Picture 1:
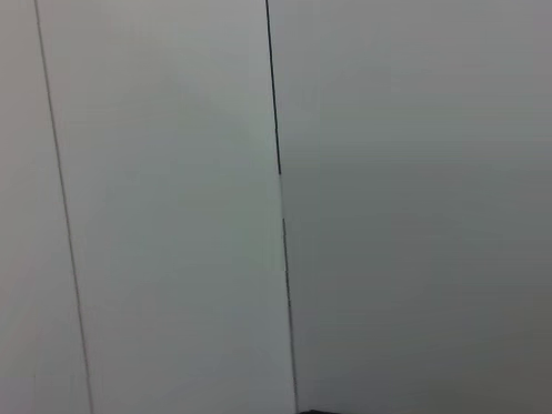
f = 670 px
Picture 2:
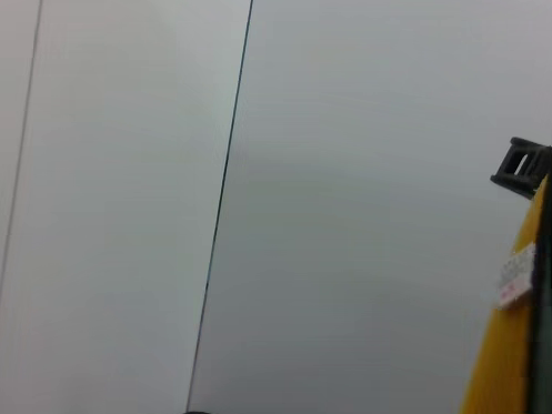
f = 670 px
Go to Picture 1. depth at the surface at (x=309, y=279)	87.1cm
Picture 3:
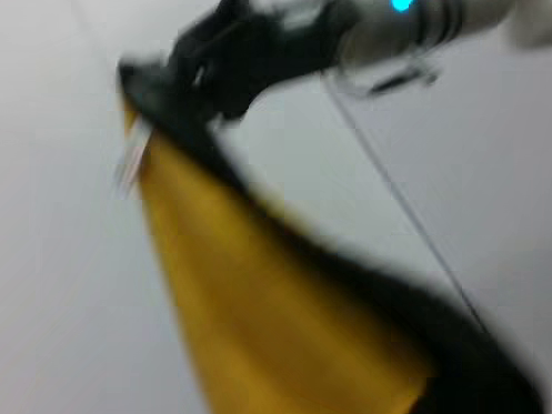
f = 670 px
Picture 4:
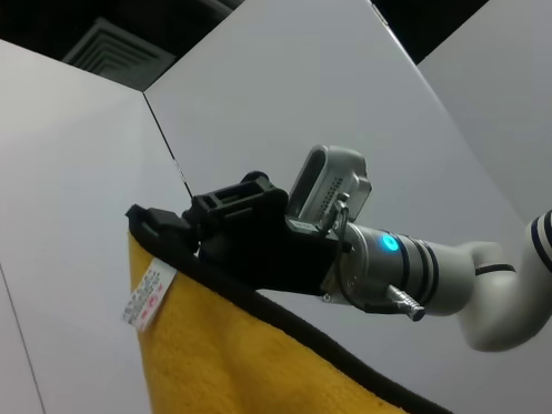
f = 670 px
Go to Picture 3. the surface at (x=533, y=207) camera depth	82.4cm
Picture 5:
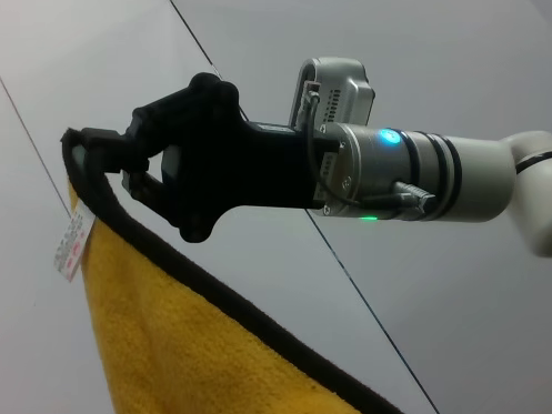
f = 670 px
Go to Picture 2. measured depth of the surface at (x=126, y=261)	70.5cm
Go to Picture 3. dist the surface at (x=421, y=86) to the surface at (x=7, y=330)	60.2cm
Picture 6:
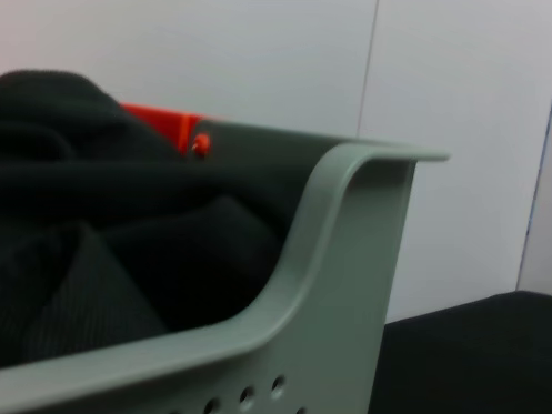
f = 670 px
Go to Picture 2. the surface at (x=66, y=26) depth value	54.2cm
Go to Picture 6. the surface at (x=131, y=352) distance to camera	11.1cm
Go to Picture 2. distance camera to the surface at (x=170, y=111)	71.6cm
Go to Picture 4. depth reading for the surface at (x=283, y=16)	99.3cm
